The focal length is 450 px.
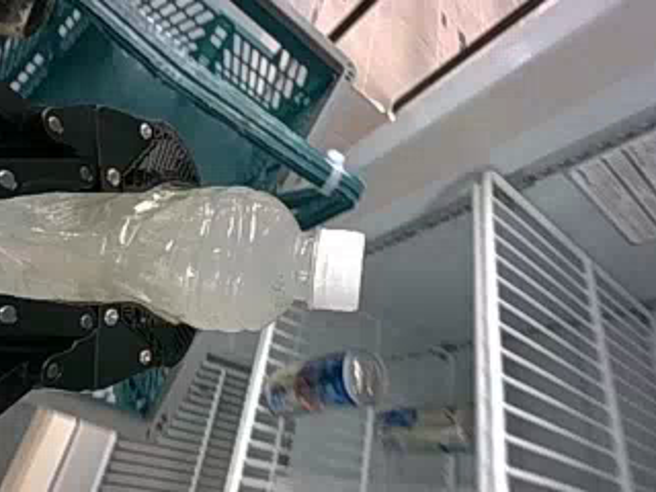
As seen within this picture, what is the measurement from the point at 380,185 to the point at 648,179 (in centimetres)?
20.6

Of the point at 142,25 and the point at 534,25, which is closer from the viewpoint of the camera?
the point at 142,25

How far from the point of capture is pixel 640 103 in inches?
10.81

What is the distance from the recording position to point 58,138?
0.407ft

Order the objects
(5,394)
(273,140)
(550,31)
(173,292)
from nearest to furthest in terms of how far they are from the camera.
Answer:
(5,394) < (173,292) < (273,140) < (550,31)

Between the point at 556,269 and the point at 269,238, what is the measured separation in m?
0.306

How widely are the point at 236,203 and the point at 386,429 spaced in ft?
1.500

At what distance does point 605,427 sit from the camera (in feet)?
1.083

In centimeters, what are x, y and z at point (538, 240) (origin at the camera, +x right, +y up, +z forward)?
(18.0, 0.4, 37.5)

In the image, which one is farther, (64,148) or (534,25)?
(534,25)

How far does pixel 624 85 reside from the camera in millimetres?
265

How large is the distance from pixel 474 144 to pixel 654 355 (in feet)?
1.135

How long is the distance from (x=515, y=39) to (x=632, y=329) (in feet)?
1.143

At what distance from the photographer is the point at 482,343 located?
0.867 feet

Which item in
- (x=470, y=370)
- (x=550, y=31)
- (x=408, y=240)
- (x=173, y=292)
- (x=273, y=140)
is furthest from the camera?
(x=470, y=370)

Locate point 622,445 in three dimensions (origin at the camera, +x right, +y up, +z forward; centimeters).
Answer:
(21.8, -14.8, 32.1)

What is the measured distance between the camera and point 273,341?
0.522 m

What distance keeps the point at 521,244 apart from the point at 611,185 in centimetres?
8.1

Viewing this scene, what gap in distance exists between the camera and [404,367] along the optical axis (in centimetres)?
71.4

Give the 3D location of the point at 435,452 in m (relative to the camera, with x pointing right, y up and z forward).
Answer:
(0.119, -0.227, 0.485)

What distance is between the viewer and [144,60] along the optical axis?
166mm

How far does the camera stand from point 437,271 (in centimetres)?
48.9

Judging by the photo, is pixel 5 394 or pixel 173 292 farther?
pixel 173 292
